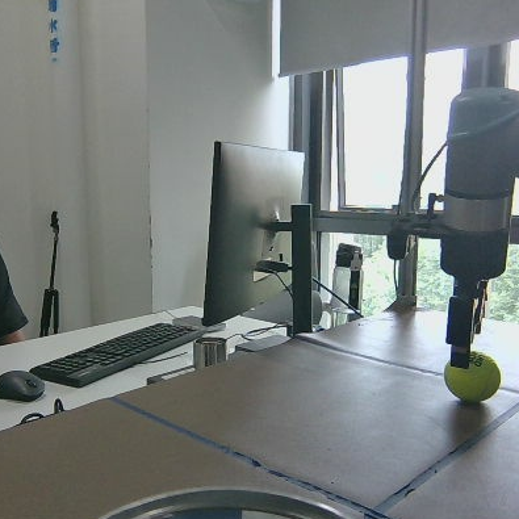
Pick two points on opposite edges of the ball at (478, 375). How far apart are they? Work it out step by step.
Actual span: about 6.4 cm
Edges: (449, 389), (497, 367)
Span in pixels = sqrt((497 - 449)^2 + (389 - 367)^2) = 53 px
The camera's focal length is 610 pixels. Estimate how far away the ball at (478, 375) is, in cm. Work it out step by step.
Distance = focal length * actual span / span in pixels = 610 * 6.4 / 53 = 73.7 cm
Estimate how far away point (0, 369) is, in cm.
126.9
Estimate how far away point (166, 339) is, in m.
1.420
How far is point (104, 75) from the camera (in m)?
2.486
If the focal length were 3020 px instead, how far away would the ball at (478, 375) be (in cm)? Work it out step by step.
Distance = focal length * actual span / span in pixels = 3020 * 6.4 / 53 = 364.7 cm
